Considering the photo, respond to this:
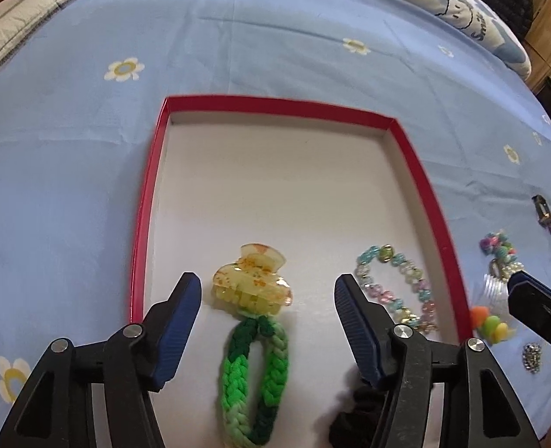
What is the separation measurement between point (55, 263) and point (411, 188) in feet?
0.940

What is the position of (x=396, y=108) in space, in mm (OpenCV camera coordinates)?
(146, -136, 278)

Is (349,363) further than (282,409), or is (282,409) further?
(349,363)

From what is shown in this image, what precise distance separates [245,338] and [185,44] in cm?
31.4

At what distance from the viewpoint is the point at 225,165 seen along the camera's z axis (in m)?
0.196

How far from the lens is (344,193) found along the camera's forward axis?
208 millimetres

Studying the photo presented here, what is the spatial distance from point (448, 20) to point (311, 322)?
0.975 metres

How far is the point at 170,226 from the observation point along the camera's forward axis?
0.550 ft

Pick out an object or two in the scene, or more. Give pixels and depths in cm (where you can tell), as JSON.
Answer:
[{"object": "pastel bead bracelet", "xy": [397, 289]}, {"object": "green braided band", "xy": [254, 385]}, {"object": "dark clip", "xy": [543, 209]}, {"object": "red-rimmed tray", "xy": [154, 167], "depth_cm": 16.5}]

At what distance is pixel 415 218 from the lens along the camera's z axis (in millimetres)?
210

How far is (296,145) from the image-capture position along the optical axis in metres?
0.218

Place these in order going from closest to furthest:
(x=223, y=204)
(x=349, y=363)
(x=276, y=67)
(x=349, y=363), (x=223, y=204), (x=276, y=67)

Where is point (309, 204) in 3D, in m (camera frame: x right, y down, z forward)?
(0.025, -0.014, 0.197)

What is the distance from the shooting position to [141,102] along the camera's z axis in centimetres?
20.7

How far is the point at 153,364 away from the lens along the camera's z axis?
6.6 centimetres

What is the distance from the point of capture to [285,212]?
0.190 metres

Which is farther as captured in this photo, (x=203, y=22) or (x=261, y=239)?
(x=203, y=22)

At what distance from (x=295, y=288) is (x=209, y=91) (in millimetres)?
194
